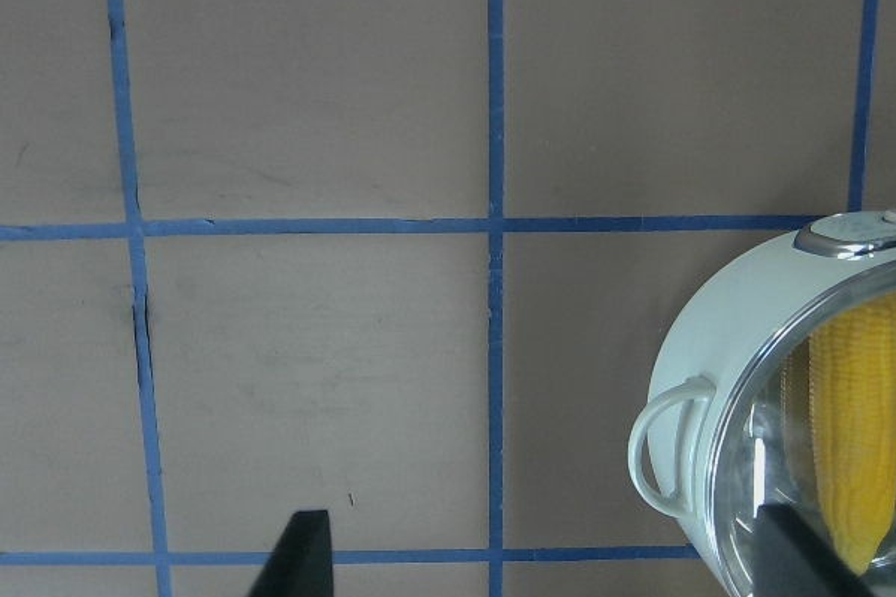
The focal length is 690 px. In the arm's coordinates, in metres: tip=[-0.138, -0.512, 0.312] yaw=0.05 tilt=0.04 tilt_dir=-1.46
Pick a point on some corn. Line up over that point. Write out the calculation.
Corn: at (860, 424)
Going straight down, the gripper lands at: (500, 294)
Offset right in the image: about 0.198 m
Offset up in the image: about -0.061 m
Image right, in the arm's axes = (cos(yaw), sin(yaw)) = (cos(0.05), sin(0.05)) = (0.999, 0.050)
Image up, in the arm's axes = (-sin(yaw), cos(yaw)) = (-0.050, 0.999)
Move = offset right * image right + offset up * image up = 0.198 * (0.999, 0.050) + (-0.061) * (-0.050, 0.999) = (0.201, -0.051) m
Target = tip + move = (-0.138, -0.512) + (0.201, -0.051) = (0.063, -0.563) m
Length of the move = sqrt(0.201^2 + (-0.051)^2) = 0.207 m
Lined up to begin with (within 0.02 m)? 0.207 >= 0.02, so no
